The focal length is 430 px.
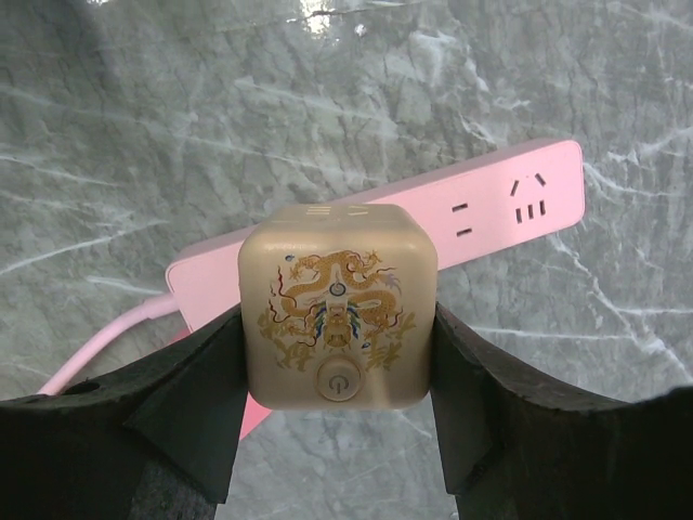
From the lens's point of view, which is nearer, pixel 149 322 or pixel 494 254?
pixel 149 322

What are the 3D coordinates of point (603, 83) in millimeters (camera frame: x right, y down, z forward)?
(130, -91, 220)

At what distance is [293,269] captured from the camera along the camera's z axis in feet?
0.383

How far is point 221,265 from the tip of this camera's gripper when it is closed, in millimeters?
67

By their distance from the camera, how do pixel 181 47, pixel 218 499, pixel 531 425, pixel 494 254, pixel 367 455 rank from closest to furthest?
pixel 531 425 < pixel 218 499 < pixel 181 47 < pixel 494 254 < pixel 367 455

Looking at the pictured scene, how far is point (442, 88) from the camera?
20.6 centimetres

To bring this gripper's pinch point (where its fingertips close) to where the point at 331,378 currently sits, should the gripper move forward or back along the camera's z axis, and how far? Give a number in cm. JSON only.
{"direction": "back", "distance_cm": 2.3}

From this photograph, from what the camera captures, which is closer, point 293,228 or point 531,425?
point 531,425

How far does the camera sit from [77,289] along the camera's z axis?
20.7 cm

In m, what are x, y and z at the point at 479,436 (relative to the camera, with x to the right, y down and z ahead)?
(0.024, 0.034, 0.081)

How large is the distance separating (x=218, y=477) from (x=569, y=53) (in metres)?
0.237

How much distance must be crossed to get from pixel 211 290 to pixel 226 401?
84mm

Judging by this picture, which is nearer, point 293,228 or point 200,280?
point 293,228

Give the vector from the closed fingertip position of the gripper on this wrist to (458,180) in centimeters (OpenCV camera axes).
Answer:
(5.3, -5.4, 4.5)

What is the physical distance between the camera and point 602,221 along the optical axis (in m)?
0.250

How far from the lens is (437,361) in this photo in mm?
122

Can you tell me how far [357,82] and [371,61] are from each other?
1.1 cm

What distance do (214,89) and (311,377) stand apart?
135 mm

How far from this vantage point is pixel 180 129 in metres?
0.191

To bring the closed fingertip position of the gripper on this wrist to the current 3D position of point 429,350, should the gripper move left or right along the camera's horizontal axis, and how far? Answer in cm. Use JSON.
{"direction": "right", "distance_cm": 2.7}

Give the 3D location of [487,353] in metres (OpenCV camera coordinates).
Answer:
(0.030, 0.022, 0.097)

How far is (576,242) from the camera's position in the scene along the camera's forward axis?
252mm

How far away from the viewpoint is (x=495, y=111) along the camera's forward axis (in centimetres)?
21.5

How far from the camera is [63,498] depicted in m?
0.058

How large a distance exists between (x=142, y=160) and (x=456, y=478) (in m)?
0.179

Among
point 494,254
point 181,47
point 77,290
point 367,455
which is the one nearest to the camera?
point 181,47

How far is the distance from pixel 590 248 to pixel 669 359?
12.4 centimetres
